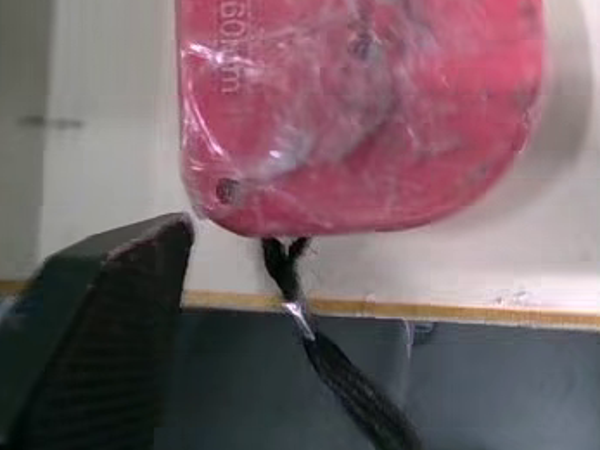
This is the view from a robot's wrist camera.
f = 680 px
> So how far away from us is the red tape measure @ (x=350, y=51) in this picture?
Somewhere near 0.096 m.
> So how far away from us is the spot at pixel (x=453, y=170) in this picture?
Somewhere near 0.095 m.
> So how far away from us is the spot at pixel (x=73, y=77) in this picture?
Somewhere near 0.118 m.
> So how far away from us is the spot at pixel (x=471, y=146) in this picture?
Somewhere near 0.095 m.
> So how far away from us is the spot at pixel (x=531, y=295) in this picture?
Somewhere near 0.109 m.
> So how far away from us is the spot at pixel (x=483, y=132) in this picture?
Somewhere near 0.095 m.
